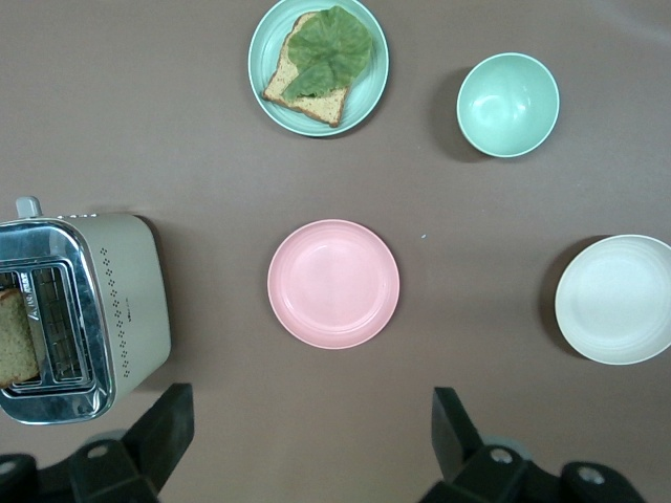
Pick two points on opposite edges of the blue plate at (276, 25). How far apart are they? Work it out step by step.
Physical size: about 19.9 cm
Opposite edges: (249, 68), (388, 68)
Size in the image = 388 - 249 = 139 px
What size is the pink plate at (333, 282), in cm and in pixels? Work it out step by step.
Physical size: about 20.0 cm
Opposite edges: (268, 284), (398, 284)
Size in the image = 398 - 268 = 130 px
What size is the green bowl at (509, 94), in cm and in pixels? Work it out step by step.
Physical size: about 13.5 cm
Opposite edges: (508, 52), (508, 156)
Size in the image = 156 - 52 = 104 px
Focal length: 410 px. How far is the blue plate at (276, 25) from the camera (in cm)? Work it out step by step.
Distance = focal length * physical size / size in the image = 410 * 19.9 / 139 = 58.7 cm
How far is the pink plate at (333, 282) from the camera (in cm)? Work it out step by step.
Distance = focal length * physical size / size in the image = 410 * 20.0 / 130 = 63.1 cm
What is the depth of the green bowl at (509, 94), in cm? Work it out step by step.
Distance = focal length * physical size / size in the image = 410 * 13.5 / 104 = 53.2 cm
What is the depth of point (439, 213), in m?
0.611
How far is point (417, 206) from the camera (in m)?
0.612
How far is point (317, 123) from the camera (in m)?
0.592
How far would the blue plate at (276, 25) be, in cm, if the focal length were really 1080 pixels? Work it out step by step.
Distance = focal length * physical size / size in the image = 1080 * 19.9 / 139 = 154.6 cm
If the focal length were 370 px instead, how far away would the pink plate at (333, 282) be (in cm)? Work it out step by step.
Distance = focal length * physical size / size in the image = 370 * 20.0 / 130 = 56.9 cm
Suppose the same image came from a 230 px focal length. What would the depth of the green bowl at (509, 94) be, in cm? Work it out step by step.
Distance = focal length * physical size / size in the image = 230 * 13.5 / 104 = 29.9 cm
